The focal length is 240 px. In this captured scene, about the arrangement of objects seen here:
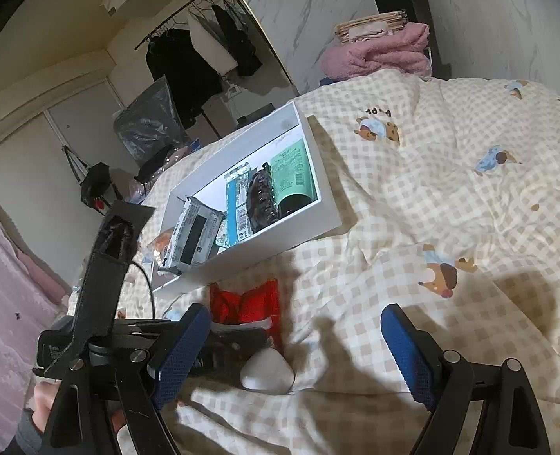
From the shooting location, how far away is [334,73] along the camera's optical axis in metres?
0.663

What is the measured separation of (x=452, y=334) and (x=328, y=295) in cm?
10.2

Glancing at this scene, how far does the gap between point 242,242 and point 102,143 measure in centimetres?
209.9

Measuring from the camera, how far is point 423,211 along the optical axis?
8.89 inches

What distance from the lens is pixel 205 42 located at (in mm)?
1092

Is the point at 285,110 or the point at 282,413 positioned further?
the point at 285,110

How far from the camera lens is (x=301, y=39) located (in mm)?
1013

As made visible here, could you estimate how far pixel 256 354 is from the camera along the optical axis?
0.175m

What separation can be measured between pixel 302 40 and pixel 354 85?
103.9 cm

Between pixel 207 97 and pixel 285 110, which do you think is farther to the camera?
pixel 207 97

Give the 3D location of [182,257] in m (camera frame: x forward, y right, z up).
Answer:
(0.263, -0.114, -0.034)

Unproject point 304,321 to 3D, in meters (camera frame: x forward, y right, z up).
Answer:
(0.193, 0.020, -0.079)

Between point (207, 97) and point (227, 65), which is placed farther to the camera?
point (207, 97)

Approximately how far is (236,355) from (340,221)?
0.493 feet

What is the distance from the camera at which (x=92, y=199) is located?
1317 millimetres

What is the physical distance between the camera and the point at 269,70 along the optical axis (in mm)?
1553

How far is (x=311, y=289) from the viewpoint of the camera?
7.94 inches
